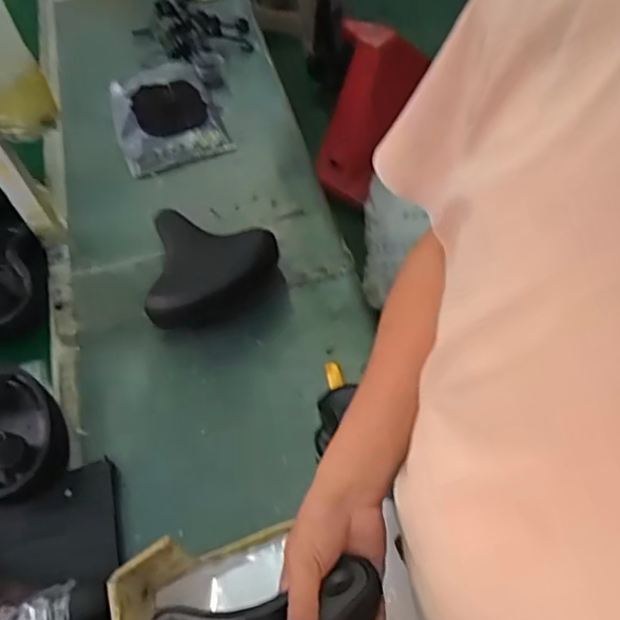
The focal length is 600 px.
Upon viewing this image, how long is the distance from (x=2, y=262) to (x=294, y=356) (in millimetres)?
559

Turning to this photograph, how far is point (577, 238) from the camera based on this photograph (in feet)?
0.776

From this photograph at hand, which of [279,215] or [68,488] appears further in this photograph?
[279,215]

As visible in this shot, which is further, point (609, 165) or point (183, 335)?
point (183, 335)

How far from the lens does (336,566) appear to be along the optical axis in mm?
501

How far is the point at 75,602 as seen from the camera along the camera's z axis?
720mm

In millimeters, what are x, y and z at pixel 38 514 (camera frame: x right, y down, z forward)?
(-382, 287, 845)

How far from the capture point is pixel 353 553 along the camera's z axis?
512mm

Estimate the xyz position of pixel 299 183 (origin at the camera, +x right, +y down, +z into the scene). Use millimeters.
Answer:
(-19, -242, 1153)

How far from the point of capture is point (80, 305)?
106.1 cm

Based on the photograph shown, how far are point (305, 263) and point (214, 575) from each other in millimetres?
515

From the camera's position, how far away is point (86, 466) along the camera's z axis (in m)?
0.886

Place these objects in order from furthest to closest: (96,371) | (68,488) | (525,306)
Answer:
(96,371) > (68,488) > (525,306)

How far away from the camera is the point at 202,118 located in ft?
4.060

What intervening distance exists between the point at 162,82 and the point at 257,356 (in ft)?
2.305

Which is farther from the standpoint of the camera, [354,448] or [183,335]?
[183,335]

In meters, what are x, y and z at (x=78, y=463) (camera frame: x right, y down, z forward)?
(-0.343, 0.227, 0.891)

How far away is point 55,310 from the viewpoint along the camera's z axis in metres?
1.048

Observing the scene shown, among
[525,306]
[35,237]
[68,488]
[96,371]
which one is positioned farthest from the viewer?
[35,237]

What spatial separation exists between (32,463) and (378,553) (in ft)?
1.827

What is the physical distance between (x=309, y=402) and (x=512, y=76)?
696 mm

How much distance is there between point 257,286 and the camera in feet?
3.137

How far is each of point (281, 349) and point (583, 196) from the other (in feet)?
2.483
